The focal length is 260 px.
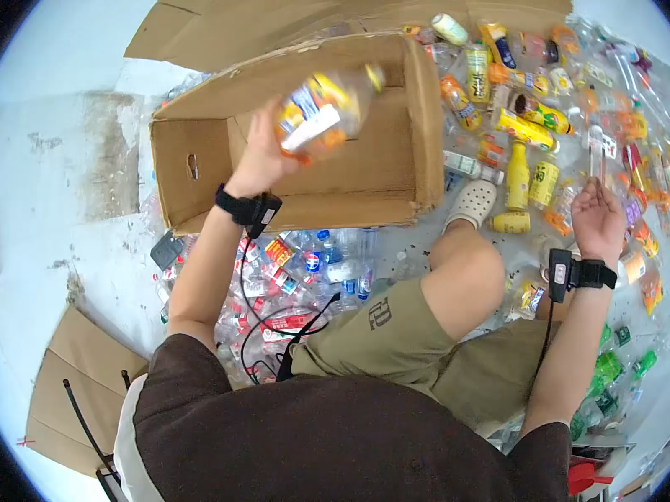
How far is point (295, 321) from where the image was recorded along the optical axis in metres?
0.932

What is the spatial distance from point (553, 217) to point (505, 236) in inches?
6.54

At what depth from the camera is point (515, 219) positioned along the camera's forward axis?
1.791ft

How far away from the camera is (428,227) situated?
0.738m

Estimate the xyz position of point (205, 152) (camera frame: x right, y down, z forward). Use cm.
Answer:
(-39.1, -29.1, 65.8)

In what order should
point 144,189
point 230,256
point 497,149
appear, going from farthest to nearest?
point 144,189 → point 497,149 → point 230,256

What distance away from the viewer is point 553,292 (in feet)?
0.807

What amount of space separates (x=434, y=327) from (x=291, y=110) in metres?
0.359

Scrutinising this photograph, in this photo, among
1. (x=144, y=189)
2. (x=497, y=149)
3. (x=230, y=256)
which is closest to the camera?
(x=230, y=256)

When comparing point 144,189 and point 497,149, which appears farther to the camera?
point 144,189

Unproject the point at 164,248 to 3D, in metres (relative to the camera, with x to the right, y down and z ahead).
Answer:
(-0.748, -0.005, 0.952)

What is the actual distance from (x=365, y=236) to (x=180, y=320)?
0.616m

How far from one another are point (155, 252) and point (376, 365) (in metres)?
1.063

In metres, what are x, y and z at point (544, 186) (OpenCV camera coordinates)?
(0.527, -0.161, 0.475)

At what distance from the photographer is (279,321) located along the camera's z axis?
91.7 centimetres

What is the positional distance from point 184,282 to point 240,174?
0.155 metres

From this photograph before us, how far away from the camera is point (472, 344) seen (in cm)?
38.3

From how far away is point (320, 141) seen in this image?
33.4 centimetres

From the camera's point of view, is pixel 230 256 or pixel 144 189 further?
pixel 144 189

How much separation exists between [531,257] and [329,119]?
671 millimetres

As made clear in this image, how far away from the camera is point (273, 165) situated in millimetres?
314

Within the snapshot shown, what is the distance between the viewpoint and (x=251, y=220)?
0.348 metres
